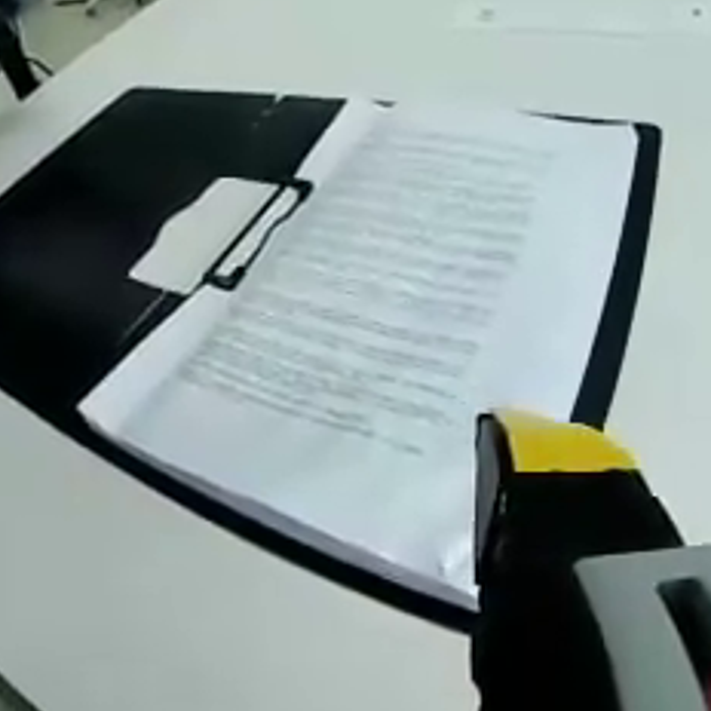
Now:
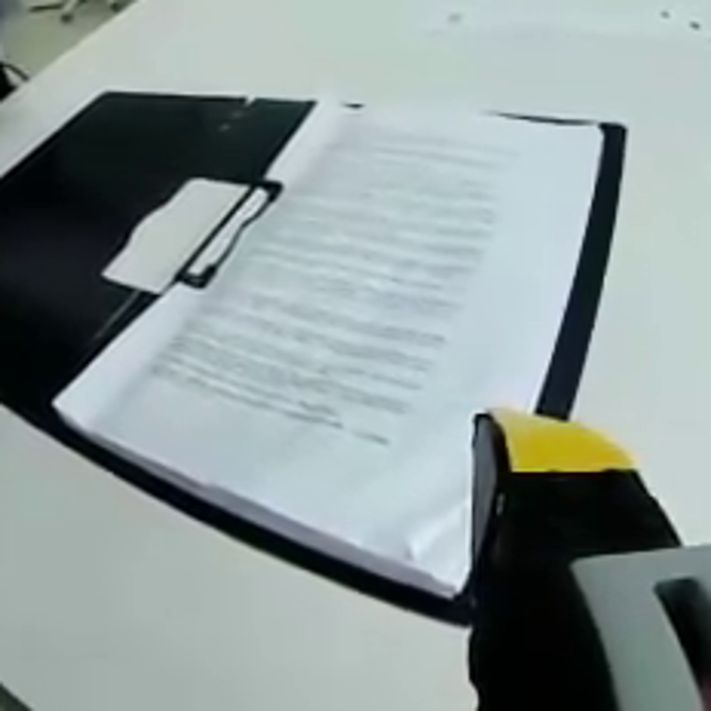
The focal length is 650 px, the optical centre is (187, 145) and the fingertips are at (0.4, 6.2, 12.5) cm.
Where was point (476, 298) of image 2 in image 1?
[510, 303]
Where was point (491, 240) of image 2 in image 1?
[525, 243]
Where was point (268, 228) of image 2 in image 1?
[297, 229]
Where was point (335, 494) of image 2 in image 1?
[365, 505]
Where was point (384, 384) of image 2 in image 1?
[416, 391]
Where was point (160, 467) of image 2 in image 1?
[185, 473]
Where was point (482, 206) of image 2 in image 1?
[516, 209]
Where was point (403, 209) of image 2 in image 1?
[435, 211]
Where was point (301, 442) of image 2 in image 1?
[331, 451]
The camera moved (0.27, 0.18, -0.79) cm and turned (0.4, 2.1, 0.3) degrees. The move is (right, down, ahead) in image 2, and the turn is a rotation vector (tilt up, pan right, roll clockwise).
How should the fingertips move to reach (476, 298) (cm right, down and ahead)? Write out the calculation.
In image 1: (510, 303)
Lens distortion: too large to triangulate
Depth by eye: about 28.5 cm
Right of the camera: about 13.9 cm
Down from the camera: about 7.4 cm
Offset = (right, down, depth) - fingertips = (13.9, 7.4, 28.5) - (0.4, 6.2, 12.5) = (13.5, 1.2, 16.0) cm
Between the fingers? no
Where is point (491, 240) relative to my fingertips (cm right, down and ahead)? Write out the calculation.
In image 1: (525, 243)
Lens distortion: too large to triangulate
Depth by eye: about 31.3 cm
Right of the camera: about 16.0 cm
Down from the camera: about 5.0 cm
Offset = (right, down, depth) - fingertips = (16.0, 5.0, 31.3) - (0.4, 6.2, 12.5) = (15.6, -1.2, 18.8) cm
Between the fingers? no
